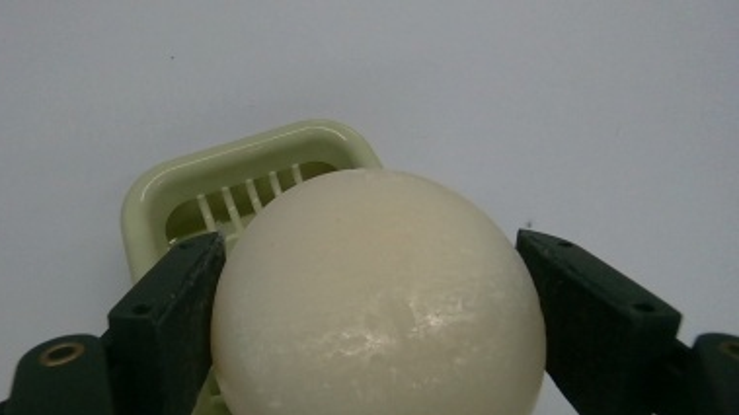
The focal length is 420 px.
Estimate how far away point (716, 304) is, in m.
0.160
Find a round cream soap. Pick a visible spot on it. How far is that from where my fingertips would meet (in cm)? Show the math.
Where the fingertips would meet: pixel (361, 262), depth ~ 11.4 cm
Round cream soap: pixel (379, 324), depth ~ 7.0 cm
Ahead = object depth - fingertip depth = 7.0 - 11.4 = -4.4 cm
Right of the fingertips ~ -0.1 cm
Down from the fingertips ~ 0.8 cm
Distance = sqrt(ahead**2 + right**2 + down**2) = sqrt((-4.4)**2 + (-0.1)**2 + 0.8**2) = 4.5 cm
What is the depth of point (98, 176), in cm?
17.3
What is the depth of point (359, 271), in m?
0.075
